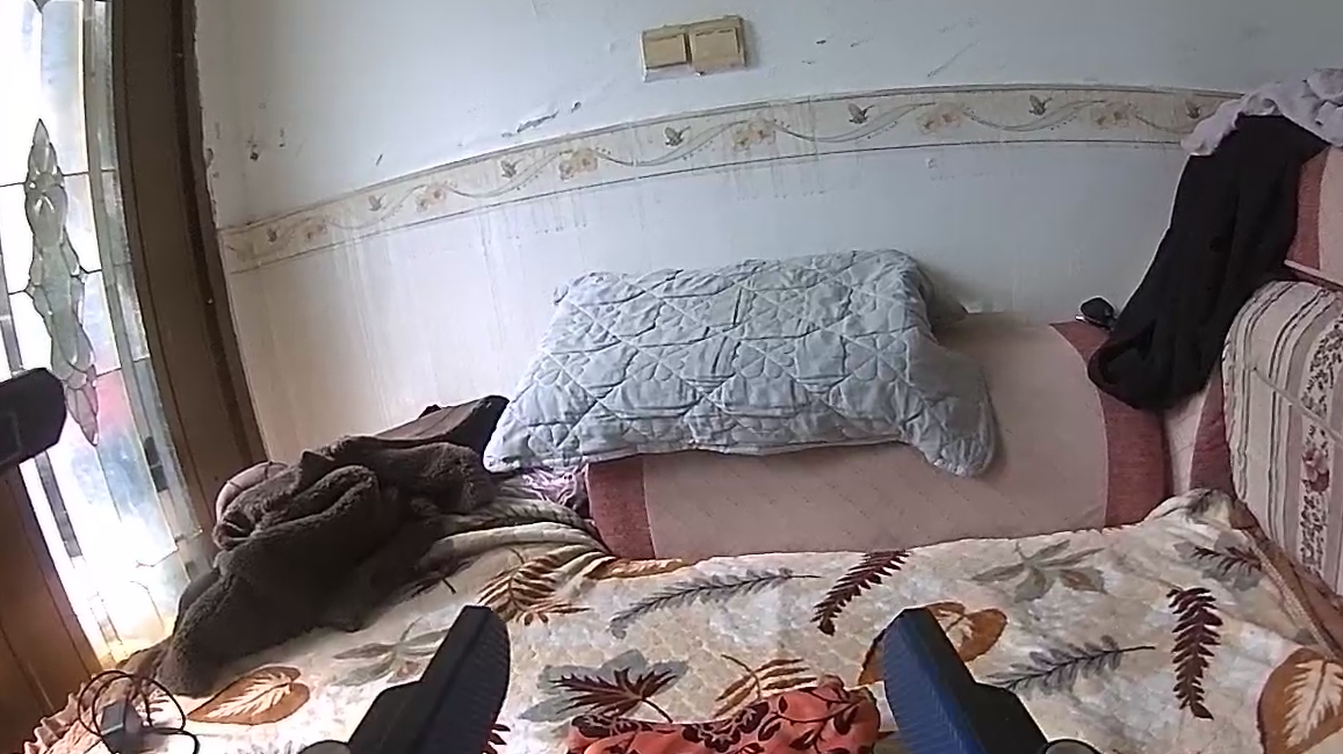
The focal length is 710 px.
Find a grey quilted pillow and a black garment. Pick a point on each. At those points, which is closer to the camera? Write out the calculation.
Grey quilted pillow: at (750, 359), depth ≈ 86.0 cm
Black garment: at (1228, 238), depth ≈ 68.4 cm
Depths: 68.4 < 86.0
Answer: black garment
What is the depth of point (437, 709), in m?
0.092
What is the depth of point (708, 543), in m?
0.932
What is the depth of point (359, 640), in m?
0.755
